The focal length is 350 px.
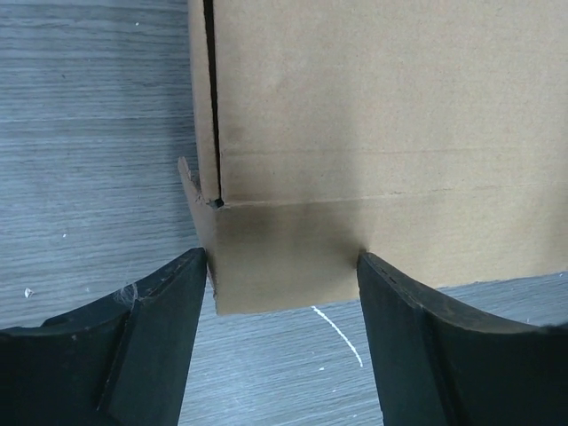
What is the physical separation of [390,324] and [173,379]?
0.069 metres

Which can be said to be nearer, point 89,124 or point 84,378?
point 84,378

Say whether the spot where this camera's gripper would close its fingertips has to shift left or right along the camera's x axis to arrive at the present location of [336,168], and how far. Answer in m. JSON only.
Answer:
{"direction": "right", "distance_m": 0.023}

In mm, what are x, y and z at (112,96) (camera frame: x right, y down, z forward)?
(-77, -53, 155)

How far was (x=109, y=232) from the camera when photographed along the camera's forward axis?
0.561 feet

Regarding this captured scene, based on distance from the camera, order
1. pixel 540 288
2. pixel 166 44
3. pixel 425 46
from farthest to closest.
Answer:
pixel 540 288 > pixel 166 44 > pixel 425 46

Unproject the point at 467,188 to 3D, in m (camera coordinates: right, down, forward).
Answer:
(0.081, -0.012, 0.153)

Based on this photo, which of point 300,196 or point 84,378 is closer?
point 84,378

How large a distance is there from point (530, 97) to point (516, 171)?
3.2 centimetres

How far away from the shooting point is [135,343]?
8.0cm

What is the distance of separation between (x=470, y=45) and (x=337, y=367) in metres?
0.202

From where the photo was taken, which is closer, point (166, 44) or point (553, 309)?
point (166, 44)

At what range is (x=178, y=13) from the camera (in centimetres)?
15.3

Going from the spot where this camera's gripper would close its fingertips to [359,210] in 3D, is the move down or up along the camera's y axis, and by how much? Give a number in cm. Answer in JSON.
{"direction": "up", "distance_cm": 1.9}

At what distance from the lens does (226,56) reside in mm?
116

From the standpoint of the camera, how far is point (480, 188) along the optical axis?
0.507 feet

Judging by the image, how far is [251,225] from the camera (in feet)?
0.446

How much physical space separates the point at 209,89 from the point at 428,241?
0.371 ft

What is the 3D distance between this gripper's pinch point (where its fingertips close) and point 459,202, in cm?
8.3

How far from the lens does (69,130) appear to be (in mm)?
154

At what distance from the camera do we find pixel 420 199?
0.488ft

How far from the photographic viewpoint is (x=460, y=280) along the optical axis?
6.83 inches

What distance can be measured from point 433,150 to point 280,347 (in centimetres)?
14.8

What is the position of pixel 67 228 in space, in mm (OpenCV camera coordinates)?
(-104, 7, 165)

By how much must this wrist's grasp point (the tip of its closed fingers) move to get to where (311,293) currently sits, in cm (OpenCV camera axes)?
(1.5, 1.8, 0.6)

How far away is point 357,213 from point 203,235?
0.220ft

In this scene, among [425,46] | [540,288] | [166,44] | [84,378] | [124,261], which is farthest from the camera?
[540,288]
